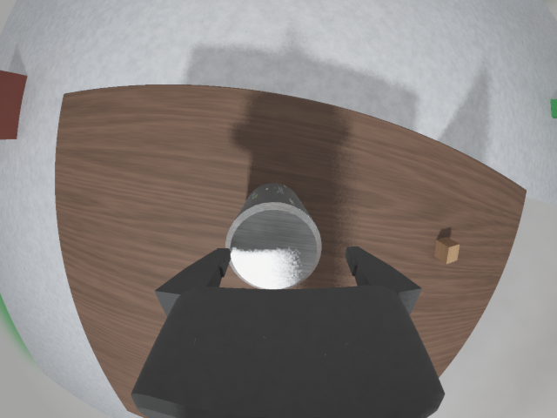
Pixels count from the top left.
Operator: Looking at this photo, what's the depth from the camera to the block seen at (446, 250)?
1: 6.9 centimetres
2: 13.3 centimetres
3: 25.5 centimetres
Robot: 3
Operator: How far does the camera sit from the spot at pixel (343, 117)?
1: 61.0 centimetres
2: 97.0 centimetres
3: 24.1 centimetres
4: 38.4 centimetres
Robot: 3
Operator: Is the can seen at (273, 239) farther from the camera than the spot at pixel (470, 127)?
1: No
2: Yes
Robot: 1
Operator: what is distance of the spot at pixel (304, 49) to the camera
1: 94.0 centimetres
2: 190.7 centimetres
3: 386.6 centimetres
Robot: 1
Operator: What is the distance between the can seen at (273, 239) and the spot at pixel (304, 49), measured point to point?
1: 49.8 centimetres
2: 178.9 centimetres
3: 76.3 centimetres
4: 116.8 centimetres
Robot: 4
